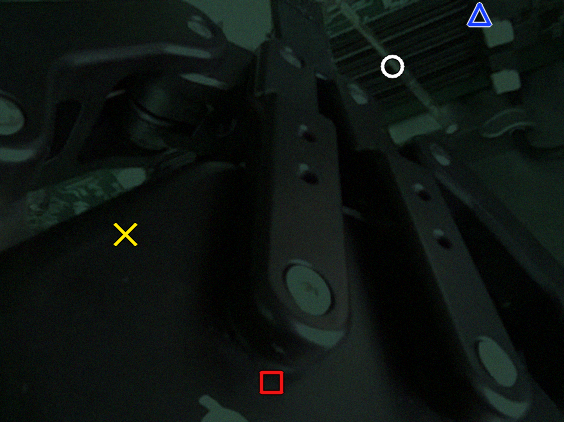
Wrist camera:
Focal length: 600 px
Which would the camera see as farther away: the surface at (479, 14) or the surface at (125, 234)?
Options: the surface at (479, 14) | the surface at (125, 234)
the surface at (479, 14)
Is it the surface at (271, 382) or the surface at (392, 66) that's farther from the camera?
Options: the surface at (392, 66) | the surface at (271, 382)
the surface at (392, 66)
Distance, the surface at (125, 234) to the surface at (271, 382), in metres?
0.023m
